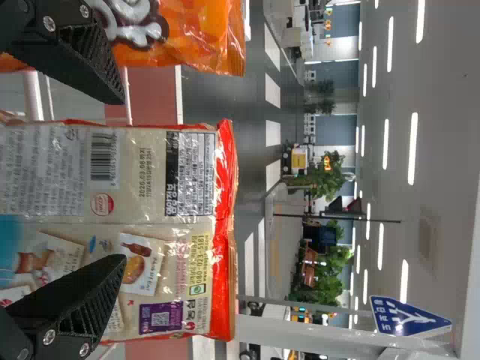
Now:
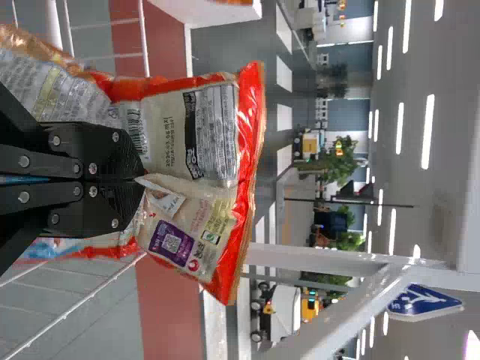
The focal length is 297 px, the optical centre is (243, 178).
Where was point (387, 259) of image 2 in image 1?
[386, 342]
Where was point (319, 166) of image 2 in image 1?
[308, 181]
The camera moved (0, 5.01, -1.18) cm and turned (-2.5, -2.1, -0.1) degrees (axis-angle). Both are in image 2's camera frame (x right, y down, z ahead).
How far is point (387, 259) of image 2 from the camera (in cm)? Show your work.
In image 1: (386, 342)
Lens distortion: small
Without the rotation = (386, 342) rotated by (2.5, 2.1, 0.1) degrees = (396, 329)
Disparity in y = 329 - 259 = 70 px
Pixels from centre = 329 - 178 = 151 px
Depth = (focal length * move down - pixels from centre * move ahead) / disparity = (297 * 5.01 - 151 * (-1.18)) / 70 = (1487.97 - (-178.18)) / 70 = 1666.15 / 70 = 23.8 cm
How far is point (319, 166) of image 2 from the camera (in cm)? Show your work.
In image 1: (308, 181)
Lens distortion: small
Without the rotation = (308, 181) rotated by (2.5, 2.1, 0.1) degrees = (320, 168)
Disparity in y = 168 - 166 = 2 px, too small to triangulate
Depth ≈ 689.5 cm
